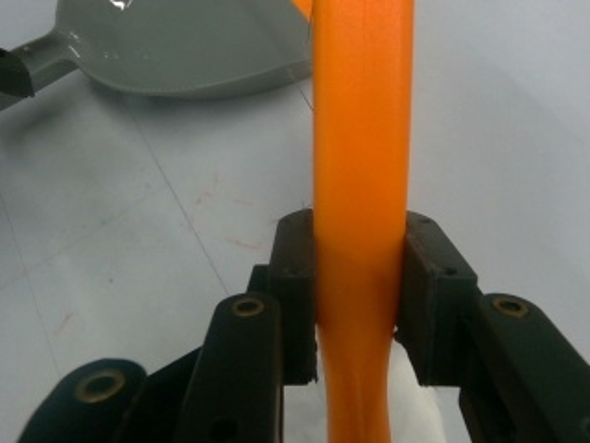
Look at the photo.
Q1. the depth at pixel (67, 250)? Roughly is fine.
A1. 23 cm

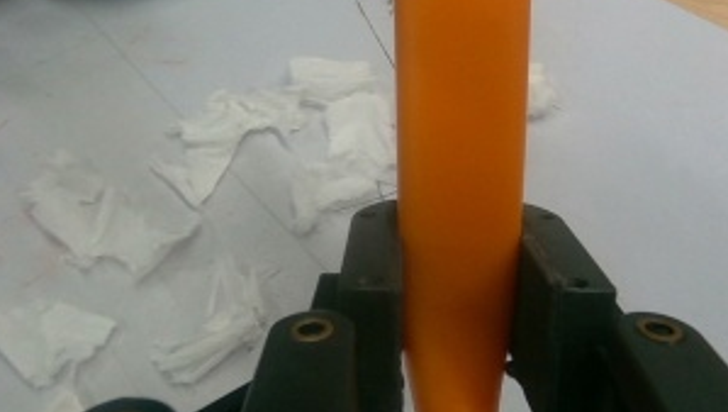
Q2. the depth at pixel (626, 108)? Roughly is fine.
A2. 29 cm

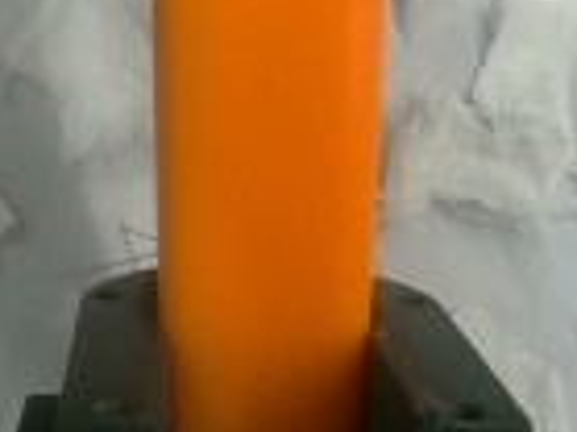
Q3. the depth at pixel (47, 226)? Roughly is fine.
A3. 20 cm

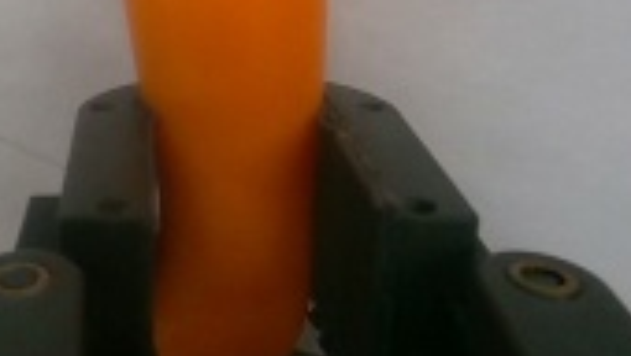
Q4. the depth at pixel (105, 328)? Roughly is fine.
A4. 8 cm

